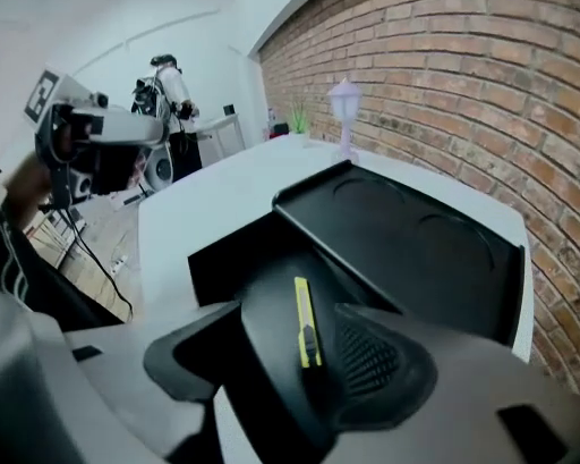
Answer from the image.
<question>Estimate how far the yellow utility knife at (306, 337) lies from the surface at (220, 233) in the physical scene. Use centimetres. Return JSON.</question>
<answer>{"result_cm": 20.1}</answer>
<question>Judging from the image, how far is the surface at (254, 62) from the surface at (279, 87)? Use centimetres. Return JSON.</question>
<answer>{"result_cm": 67.6}</answer>
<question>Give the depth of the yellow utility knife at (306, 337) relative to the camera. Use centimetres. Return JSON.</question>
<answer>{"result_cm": 13.9}</answer>
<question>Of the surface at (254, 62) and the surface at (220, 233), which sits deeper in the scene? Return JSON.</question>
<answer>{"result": "surface at (254, 62)"}</answer>
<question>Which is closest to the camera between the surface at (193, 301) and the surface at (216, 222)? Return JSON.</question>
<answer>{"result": "surface at (193, 301)"}</answer>
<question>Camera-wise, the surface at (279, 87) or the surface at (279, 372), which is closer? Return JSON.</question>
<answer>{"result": "surface at (279, 372)"}</answer>
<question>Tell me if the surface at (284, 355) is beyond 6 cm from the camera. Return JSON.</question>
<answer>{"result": true}</answer>
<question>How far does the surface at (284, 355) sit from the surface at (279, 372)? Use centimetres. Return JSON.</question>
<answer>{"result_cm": 1.5}</answer>
